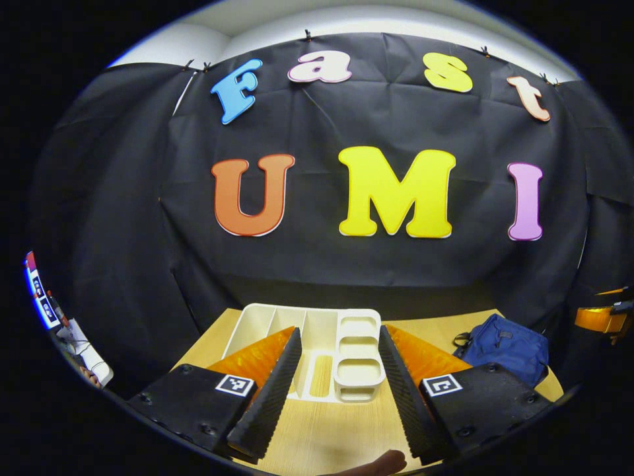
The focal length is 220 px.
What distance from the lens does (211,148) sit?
2.018 ft

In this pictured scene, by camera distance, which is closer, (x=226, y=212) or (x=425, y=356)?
(x=425, y=356)

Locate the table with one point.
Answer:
[327, 436]

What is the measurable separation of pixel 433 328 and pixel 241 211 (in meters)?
0.74

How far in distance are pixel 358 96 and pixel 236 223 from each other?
0.59 meters

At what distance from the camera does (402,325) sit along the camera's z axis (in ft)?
1.90

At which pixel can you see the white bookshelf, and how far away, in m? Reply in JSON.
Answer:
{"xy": [314, 360], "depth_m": 0.470}

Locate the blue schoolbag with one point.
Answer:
(506, 350)

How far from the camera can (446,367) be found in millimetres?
67

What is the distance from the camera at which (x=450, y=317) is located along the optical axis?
56.8cm

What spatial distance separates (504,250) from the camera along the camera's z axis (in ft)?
1.49

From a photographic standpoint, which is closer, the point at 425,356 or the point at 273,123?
the point at 425,356

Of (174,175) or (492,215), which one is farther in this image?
(174,175)

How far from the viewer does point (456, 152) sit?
45.1 cm

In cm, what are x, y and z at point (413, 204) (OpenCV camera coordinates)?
(25.5, -10.3, 50.7)

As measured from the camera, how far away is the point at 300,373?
0.42 meters

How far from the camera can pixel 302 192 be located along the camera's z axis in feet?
1.88

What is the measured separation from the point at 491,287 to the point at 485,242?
7.86 inches

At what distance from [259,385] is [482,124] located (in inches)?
31.39

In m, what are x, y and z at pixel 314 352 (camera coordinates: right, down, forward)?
(-0.017, 0.356, 0.497)
